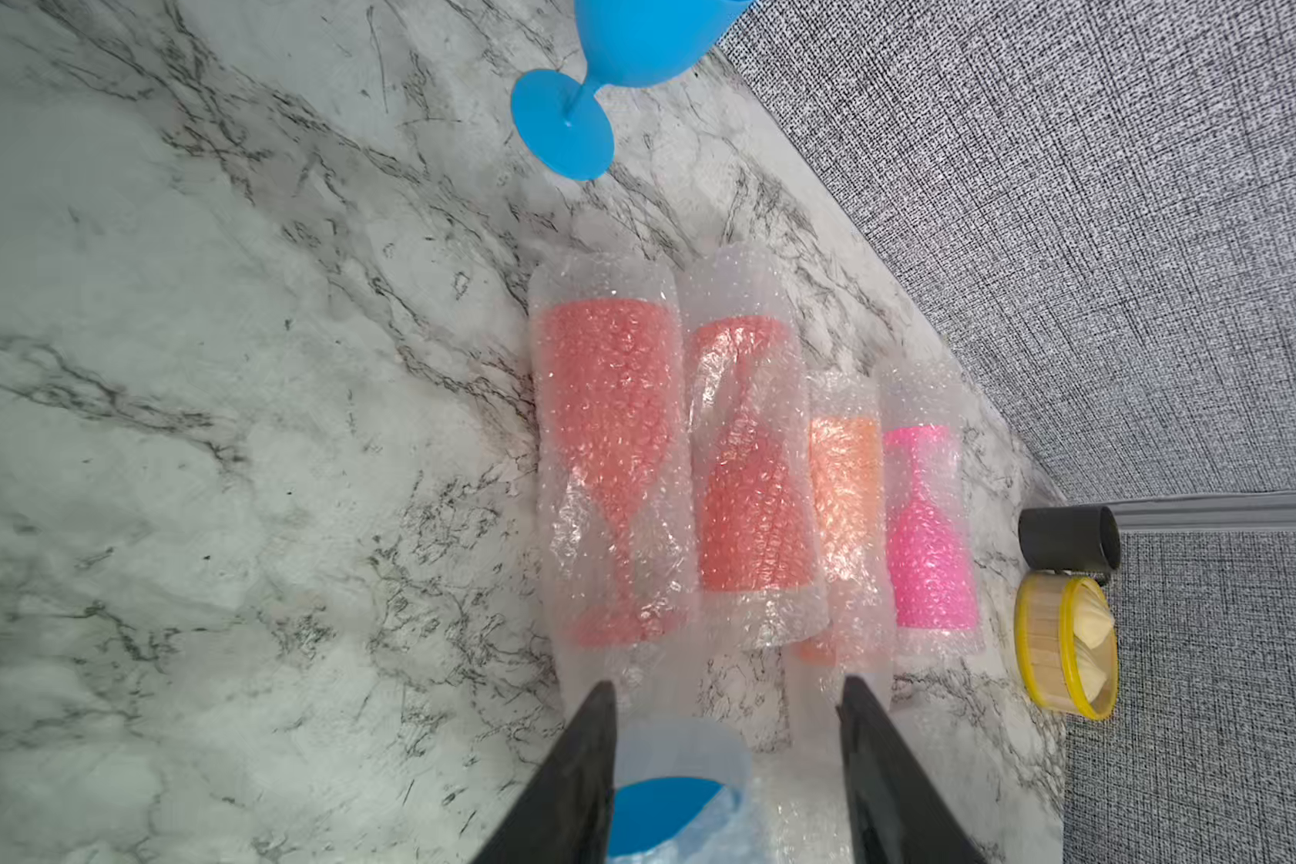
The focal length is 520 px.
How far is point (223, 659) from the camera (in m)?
0.219
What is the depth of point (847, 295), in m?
0.554
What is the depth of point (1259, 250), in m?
0.509
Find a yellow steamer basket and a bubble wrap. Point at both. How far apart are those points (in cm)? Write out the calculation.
Yellow steamer basket: pixel (1049, 592), depth ≈ 65.1 cm
Bubble wrap: pixel (618, 569), depth ≈ 26.6 cm
Gap in the image plane ≈ 48.8 cm
Depth gap = 65.1 − 26.6 = 38.5 cm
Total distance = √(gap in the image plane² + depth gap²) = √(48.8² + 38.5²) = 62.2 cm
